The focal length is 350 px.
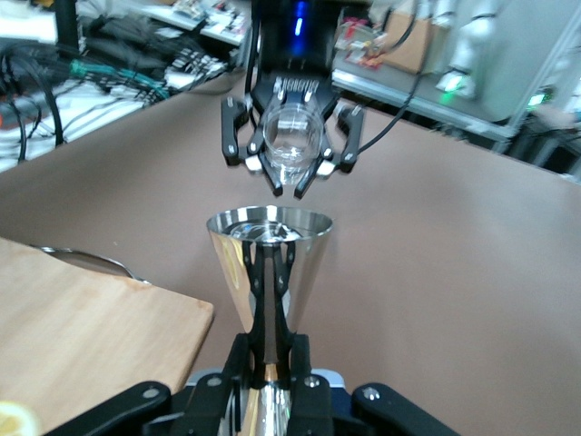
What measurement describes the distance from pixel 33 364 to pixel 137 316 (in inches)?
2.76

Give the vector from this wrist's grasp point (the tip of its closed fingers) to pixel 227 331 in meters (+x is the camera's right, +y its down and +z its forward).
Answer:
(-0.048, 0.034, 0.146)

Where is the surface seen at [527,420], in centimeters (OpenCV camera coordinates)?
(21.5, 18.2, 32.1)

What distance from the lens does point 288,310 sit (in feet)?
0.404

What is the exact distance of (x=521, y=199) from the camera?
85.6 cm

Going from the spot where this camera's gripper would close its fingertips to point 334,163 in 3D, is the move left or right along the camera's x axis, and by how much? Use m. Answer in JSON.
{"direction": "right", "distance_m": 0.047}

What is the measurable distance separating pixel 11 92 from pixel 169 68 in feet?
1.460

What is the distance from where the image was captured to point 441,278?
47.4 centimetres

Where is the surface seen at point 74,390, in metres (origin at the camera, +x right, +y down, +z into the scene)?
(-0.139, 0.106, 0.221)

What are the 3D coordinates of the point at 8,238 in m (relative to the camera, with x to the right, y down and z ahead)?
(-0.266, 0.015, 0.325)

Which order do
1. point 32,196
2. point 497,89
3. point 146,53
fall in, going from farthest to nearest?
point 497,89 > point 146,53 > point 32,196

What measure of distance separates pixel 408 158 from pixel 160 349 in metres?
0.769

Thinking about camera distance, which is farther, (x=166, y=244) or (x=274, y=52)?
(x=166, y=244)

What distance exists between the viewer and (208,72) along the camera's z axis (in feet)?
3.281

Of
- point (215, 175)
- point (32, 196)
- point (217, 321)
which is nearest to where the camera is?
point (217, 321)

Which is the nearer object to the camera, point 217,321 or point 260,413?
point 260,413

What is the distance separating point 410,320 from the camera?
389mm

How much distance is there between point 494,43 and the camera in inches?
85.44

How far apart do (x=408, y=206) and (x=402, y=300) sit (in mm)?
266

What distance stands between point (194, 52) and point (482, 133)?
143.8 cm

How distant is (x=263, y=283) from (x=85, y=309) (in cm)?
22.0

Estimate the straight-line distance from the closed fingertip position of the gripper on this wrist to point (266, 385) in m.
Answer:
0.031

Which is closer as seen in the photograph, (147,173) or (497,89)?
(147,173)

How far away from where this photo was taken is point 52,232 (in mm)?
347

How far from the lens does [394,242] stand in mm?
517

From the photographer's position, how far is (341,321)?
1.177ft

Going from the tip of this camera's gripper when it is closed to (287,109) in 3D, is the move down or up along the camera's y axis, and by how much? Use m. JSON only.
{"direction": "up", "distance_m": 0.157}
